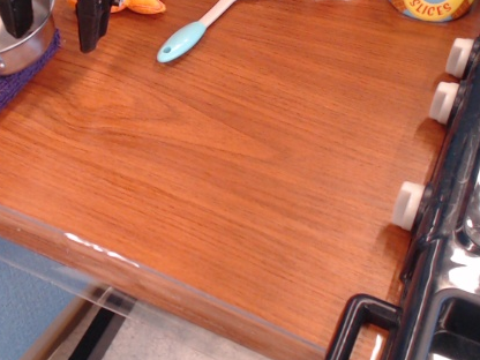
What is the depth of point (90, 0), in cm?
45.2
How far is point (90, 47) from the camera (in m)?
0.48
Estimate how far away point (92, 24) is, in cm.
46.4
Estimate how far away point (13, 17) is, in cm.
48.3
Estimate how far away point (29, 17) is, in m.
0.51
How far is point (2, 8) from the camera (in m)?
0.48
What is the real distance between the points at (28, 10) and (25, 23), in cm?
0.9
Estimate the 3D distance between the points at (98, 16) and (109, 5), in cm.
2.2
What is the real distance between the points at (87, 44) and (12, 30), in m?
0.06
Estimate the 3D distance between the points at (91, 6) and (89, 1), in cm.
0.3
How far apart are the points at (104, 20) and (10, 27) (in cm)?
6.5
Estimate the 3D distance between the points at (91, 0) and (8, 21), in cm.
7.1
